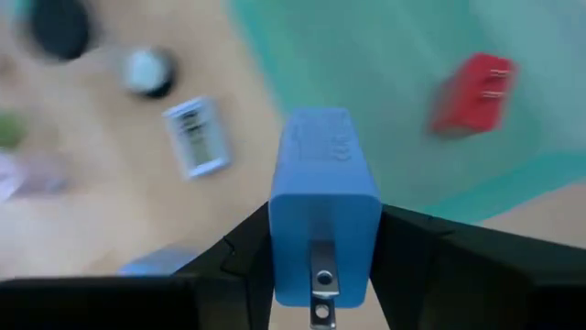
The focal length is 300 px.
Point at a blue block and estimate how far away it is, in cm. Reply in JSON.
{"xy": [324, 203], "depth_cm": 7.4}
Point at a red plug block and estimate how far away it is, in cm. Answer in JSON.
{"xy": [474, 93], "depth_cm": 18.5}
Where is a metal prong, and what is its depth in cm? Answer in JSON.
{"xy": [322, 248], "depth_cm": 7.7}
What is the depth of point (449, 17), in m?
0.243
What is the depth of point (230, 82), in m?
0.264
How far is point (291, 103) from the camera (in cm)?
25.7
